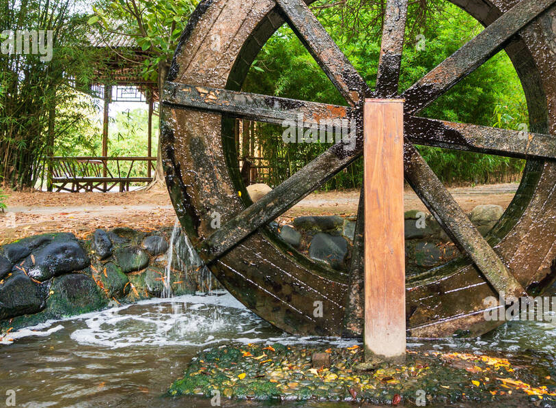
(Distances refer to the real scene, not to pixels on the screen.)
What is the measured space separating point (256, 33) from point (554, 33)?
205 cm

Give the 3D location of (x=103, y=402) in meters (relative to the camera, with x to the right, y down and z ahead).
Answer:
(-0.85, 0.97, 2.58)

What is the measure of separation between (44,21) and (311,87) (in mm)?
4352

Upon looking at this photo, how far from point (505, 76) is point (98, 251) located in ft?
20.7

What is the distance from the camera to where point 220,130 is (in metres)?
3.27

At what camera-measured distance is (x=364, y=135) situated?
2534mm

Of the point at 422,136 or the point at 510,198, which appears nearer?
the point at 422,136

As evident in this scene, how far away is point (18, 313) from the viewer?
3.70 meters

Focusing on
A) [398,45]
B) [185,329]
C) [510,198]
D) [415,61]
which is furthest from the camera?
[415,61]

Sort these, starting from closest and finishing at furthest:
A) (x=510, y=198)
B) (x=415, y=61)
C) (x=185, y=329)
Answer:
1. (x=185, y=329)
2. (x=510, y=198)
3. (x=415, y=61)

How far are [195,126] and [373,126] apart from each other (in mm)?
1304

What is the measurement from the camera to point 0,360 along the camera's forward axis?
10.3 ft

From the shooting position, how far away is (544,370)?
8.75ft

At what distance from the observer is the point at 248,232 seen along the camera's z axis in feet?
10.3

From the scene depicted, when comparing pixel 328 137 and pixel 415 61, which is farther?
pixel 415 61

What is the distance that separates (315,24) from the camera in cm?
311

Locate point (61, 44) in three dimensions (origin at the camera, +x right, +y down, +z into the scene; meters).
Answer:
(-3.52, -2.62, 8.10)

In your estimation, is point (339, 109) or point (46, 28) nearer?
point (339, 109)

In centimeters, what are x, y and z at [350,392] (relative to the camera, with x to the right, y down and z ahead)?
(37, 93, 248)

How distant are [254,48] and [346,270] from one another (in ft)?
6.92

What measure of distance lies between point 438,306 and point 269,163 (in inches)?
214

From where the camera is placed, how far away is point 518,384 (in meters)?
2.51

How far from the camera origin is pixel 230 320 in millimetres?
3931
